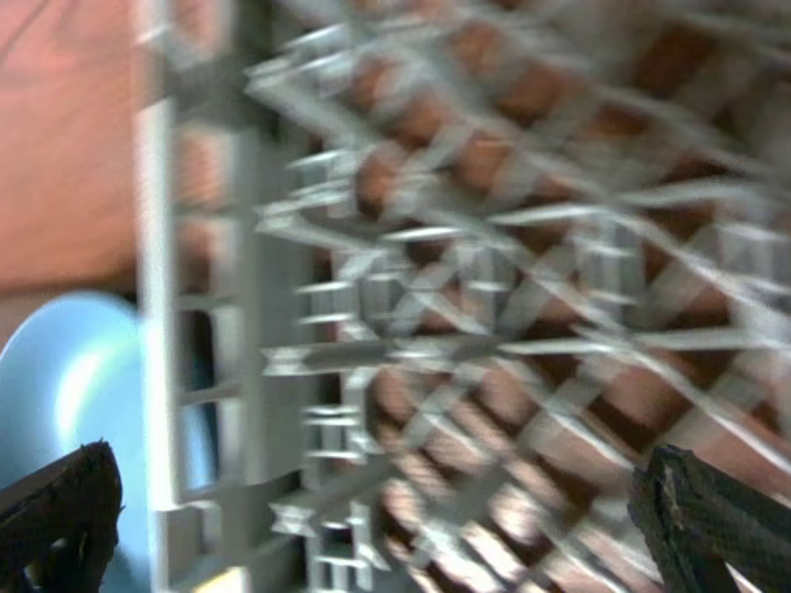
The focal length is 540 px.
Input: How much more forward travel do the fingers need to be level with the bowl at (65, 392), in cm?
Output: About 23.0cm
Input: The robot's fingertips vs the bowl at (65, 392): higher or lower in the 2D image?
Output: Lower
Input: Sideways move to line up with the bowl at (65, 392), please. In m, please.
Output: Left by 0.212m
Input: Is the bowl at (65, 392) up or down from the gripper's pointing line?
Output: Down
